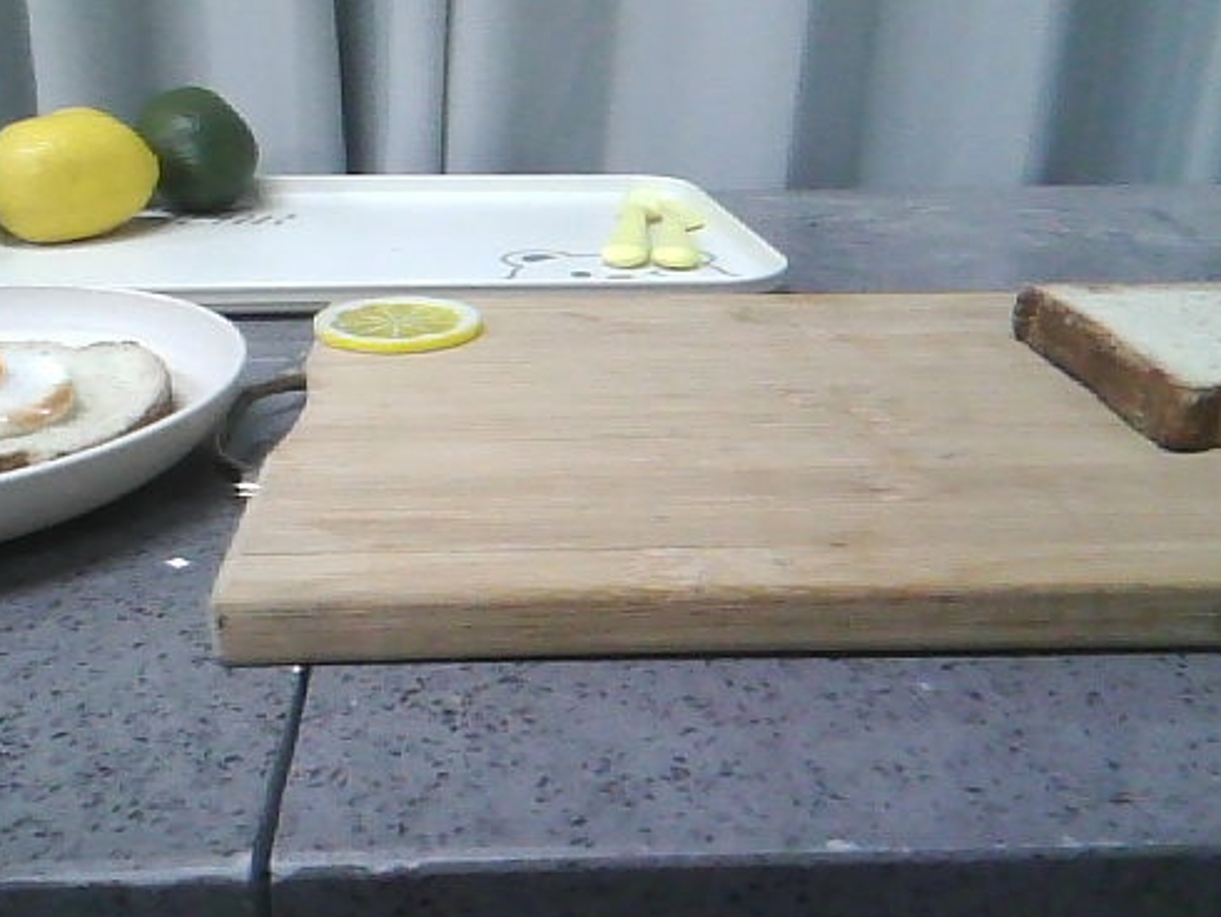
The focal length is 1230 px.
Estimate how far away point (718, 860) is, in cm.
20.8
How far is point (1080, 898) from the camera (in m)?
0.214
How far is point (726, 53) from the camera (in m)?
0.798
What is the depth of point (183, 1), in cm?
81.6
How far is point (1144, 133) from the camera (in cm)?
83.9
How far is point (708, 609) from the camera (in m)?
0.257
